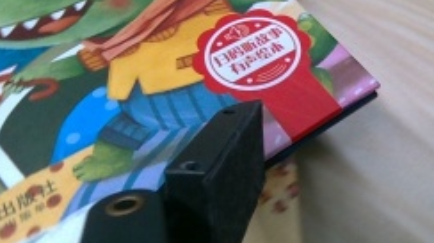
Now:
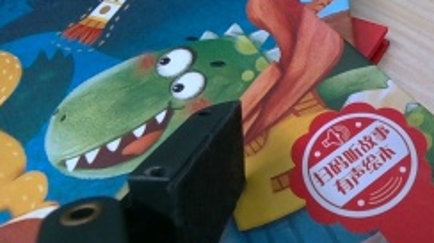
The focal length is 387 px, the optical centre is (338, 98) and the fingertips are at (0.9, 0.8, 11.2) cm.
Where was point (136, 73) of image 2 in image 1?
out of view
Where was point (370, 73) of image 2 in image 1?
out of view
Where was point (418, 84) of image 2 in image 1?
[331, 5]
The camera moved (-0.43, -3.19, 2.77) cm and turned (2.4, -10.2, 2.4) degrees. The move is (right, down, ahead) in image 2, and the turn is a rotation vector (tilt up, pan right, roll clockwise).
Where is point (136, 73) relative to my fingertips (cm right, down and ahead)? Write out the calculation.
In image 1: out of view, so can't triangulate
Estimated depth ≈ 13.3 cm
Right of the camera = (x − centre x) × depth ÷ focal length = (136 − 338) × 13.3 ÷ 387 = -6.9 cm
Down from the camera = (y − centre y) × depth ÷ focal length = (73 − 98) × 13.3 ÷ 387 = -0.9 cm
Offset = (right, down, depth) − fingertips = (-6.9, -0.9, 13.3) − (0.9, 0.8, 11.2) = (-7.8, -1.7, 2.1) cm
Between the fingers? no
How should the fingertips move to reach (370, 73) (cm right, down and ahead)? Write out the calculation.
In image 1: out of view, so can't triangulate
Estimated depth ≈ 10.4 cm
Right of the camera = (x − centre x) × depth ÷ focal length = (370 − 338) × 10.4 ÷ 387 = 0.9 cm
Down from the camera = (y − centre y) × depth ÷ focal length = (73 − 98) × 10.4 ÷ 387 = -0.7 cm
Offset = (right, down, depth) − fingertips = (0.9, -0.7, 10.4) − (0.9, 0.8, 11.2) = (0.0, -1.5, -0.8) cm
Between the fingers? maybe
